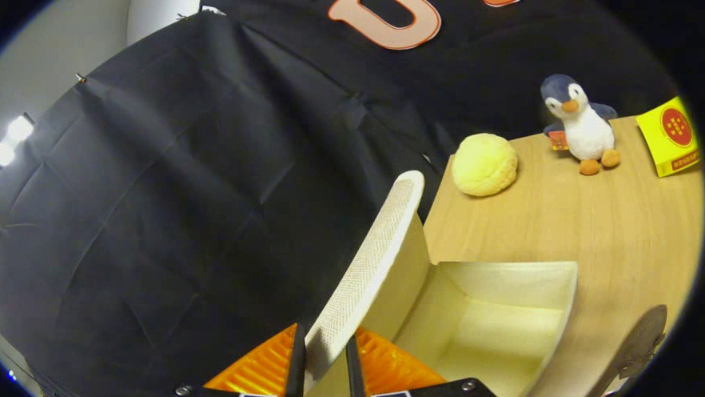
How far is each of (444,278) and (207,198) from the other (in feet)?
2.191

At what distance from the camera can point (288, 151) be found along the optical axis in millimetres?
845

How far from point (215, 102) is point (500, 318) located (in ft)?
3.326

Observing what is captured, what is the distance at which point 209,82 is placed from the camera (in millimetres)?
756

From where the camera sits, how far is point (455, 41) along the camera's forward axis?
564 millimetres

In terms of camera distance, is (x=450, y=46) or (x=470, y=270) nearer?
(x=470, y=270)

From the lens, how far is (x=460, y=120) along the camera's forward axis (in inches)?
33.75

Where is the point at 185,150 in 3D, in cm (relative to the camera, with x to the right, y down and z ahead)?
(-50.2, -18.2, 67.2)

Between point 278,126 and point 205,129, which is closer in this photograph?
point 205,129

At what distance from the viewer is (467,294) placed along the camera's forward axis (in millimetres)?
370

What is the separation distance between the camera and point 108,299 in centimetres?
45.2

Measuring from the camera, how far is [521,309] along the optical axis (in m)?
0.313

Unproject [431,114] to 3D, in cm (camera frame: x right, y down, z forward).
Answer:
(30.1, -36.2, 91.6)

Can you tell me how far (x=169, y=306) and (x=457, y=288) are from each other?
0.738 m

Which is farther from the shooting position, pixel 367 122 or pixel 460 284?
pixel 367 122

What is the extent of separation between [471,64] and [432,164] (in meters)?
0.525

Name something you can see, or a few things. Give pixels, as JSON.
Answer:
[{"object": "storage box lid", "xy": [373, 264]}, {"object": "penguin toy", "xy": [579, 123]}, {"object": "open box", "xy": [547, 295]}, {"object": "bench", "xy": [603, 224]}]

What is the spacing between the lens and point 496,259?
44.5 cm
